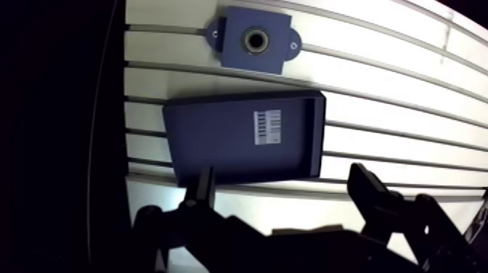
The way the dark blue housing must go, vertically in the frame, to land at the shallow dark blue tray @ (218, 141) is down.
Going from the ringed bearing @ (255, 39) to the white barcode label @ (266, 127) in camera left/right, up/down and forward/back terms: 1.9 centimetres to the right, 10.1 centimetres down and 7.0 centimetres forward.
